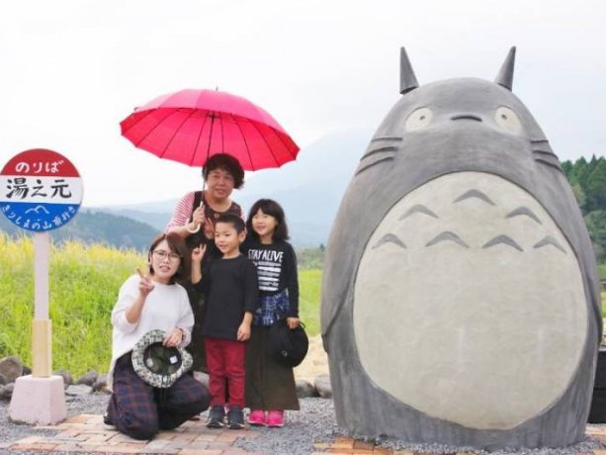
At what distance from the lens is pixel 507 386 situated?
4.36 meters

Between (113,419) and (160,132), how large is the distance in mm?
2209

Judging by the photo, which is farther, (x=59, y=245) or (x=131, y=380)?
(x=59, y=245)

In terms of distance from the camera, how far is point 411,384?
444 centimetres

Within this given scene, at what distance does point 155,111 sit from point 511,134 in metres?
2.66

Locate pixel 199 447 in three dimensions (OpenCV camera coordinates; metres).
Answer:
(-0.59, 1.26, 4.63)

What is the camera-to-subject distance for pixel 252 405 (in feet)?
17.9

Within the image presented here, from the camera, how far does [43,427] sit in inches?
211

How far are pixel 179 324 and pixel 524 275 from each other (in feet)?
7.24

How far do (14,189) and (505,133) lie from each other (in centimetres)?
343

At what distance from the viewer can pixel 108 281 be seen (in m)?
11.0

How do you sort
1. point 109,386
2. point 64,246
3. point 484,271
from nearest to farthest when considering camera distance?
1. point 484,271
2. point 109,386
3. point 64,246

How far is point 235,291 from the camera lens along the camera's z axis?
5.17 m

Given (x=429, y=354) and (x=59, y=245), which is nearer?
(x=429, y=354)

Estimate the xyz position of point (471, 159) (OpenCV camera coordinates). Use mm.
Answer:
(960, -387, 4611)

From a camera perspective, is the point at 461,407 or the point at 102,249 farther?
the point at 102,249

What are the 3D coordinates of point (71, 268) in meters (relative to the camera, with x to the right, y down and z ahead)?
(-3.22, 0.57, 11.26)

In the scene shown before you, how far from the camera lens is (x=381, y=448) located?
15.0 feet

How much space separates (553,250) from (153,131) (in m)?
3.17

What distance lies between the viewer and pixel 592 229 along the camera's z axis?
17754 mm

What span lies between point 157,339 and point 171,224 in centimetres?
98

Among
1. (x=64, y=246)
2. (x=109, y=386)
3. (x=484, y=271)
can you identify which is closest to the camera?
(x=484, y=271)

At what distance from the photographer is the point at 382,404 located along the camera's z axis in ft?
15.1
